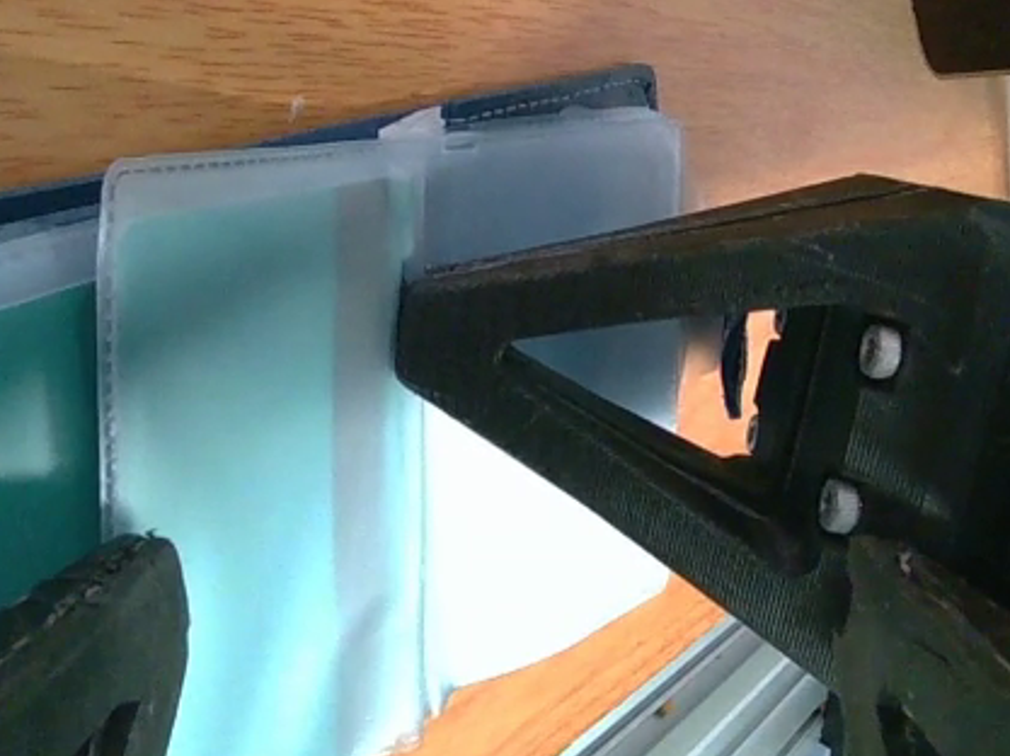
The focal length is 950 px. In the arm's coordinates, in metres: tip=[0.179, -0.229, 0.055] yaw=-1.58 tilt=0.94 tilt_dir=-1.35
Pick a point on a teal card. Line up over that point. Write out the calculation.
Teal card: at (233, 413)
Spot straight below the gripper: (269, 478)
Offset right in the image: about -0.005 m
Offset up in the image: about 0.010 m
Image right, in the arm's axes = (cos(yaw), sin(yaw)) = (cos(-1.58), sin(-1.58)) = (-0.009, -1.000)
Image up, in the arm's axes = (-sin(yaw), cos(yaw)) = (1.000, -0.009)
Move = offset right * image right + offset up * image up = -0.005 * (-0.009, -1.000) + 0.010 * (1.000, -0.009) = (0.010, 0.005) m
Target = tip + move = (0.179, -0.229) + (0.010, 0.005) = (0.189, -0.224) m
Length of the move = sqrt(0.010^2 + 0.005^2) = 0.011 m
Lined up before the move (within 0.02 m)? 0.011 < 0.02, so yes
